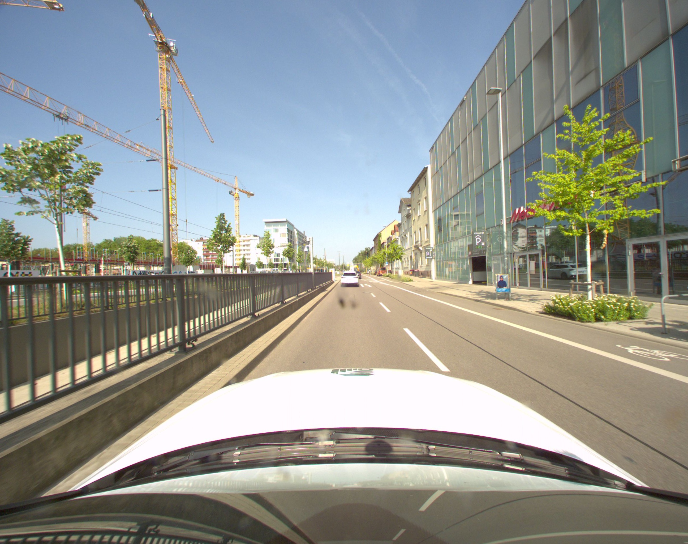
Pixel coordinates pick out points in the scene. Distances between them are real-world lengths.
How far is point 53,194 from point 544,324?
15.5 metres

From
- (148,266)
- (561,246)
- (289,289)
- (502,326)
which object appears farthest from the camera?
(148,266)

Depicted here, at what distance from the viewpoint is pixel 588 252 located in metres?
8.28

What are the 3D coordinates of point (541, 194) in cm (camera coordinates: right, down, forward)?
(621, -241, 831)

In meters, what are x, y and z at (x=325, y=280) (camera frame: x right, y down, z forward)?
(-2.05, 0.84, 22.95)

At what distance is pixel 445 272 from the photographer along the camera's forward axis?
31.0 metres

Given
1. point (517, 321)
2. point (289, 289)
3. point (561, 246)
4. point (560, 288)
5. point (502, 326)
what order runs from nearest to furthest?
point (502, 326)
point (517, 321)
point (289, 289)
point (560, 288)
point (561, 246)

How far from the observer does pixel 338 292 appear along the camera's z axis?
19629 mm

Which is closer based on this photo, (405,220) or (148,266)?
(405,220)

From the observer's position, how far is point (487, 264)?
21186mm

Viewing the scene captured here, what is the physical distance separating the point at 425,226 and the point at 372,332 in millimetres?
33884

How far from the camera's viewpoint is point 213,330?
13.4ft

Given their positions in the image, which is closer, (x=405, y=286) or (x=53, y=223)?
(x=53, y=223)

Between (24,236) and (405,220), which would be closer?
(24,236)

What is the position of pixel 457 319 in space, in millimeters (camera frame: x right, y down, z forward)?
(3472, 1547, 8236)

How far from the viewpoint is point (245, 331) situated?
4.90 m

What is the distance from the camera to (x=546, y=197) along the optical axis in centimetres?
880

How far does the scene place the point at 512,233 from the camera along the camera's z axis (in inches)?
699

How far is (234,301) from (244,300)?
422 millimetres

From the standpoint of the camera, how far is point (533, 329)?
6.72 metres

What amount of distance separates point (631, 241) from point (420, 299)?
28.9ft

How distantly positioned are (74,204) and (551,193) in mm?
15261

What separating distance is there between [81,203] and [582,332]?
1499 cm
